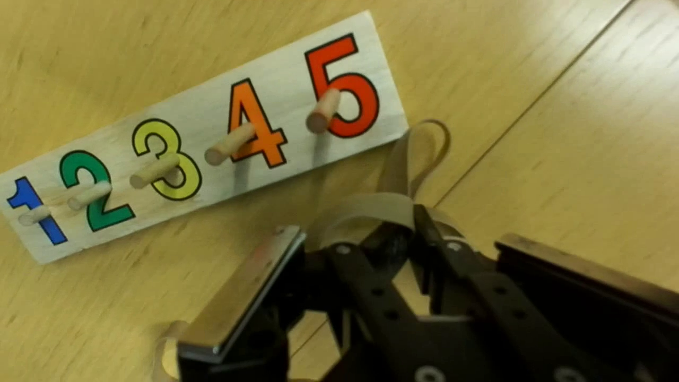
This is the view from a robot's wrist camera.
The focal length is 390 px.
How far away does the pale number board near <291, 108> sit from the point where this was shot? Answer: 17.1 cm
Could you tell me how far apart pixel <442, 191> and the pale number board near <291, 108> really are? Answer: 8.1 cm
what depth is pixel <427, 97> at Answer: 17.2 cm
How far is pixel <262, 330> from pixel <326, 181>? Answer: 10.6 cm
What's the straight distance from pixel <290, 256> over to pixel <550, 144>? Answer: 12.6 cm
